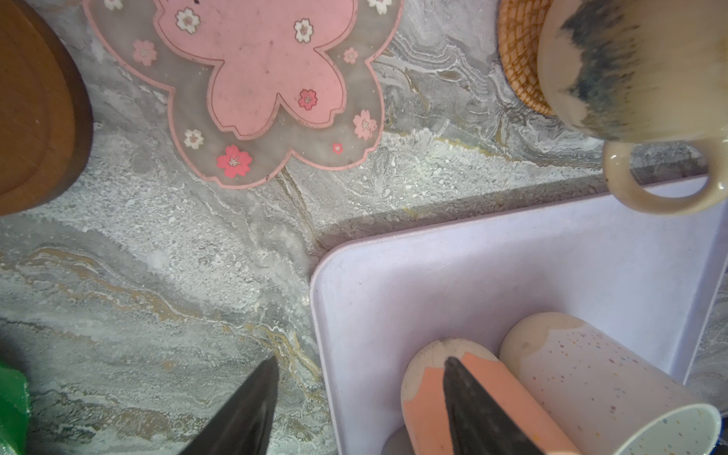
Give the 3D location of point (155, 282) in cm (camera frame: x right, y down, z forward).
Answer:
(-13.3, 3.3, 16.3)

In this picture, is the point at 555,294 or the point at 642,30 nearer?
the point at 642,30

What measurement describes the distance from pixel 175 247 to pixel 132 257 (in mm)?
25

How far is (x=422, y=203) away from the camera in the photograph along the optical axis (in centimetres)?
18.3

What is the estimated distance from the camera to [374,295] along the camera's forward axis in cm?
19.4

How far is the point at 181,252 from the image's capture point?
0.528 ft

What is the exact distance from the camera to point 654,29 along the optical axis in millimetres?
96

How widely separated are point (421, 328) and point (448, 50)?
0.187 meters

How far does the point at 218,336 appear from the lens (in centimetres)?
18.2

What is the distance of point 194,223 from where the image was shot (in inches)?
6.20

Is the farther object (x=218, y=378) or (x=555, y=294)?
(x=555, y=294)

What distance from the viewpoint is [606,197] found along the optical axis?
0.679 ft

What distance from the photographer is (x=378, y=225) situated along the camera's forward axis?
0.182m

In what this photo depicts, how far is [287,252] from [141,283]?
91mm

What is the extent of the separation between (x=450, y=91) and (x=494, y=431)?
16.5cm

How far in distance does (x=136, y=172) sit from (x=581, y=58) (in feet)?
0.765

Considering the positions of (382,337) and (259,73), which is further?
(382,337)

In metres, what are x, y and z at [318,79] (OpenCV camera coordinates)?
(-0.026, -0.079, 0.146)

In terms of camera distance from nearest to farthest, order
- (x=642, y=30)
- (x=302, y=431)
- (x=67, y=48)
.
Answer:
(x=642, y=30) → (x=67, y=48) → (x=302, y=431)

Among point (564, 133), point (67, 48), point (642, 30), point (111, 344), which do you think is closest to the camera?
point (642, 30)

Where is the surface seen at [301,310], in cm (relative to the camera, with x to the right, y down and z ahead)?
(-4.6, 5.6, 18.9)

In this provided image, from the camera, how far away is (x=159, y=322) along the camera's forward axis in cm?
17.1
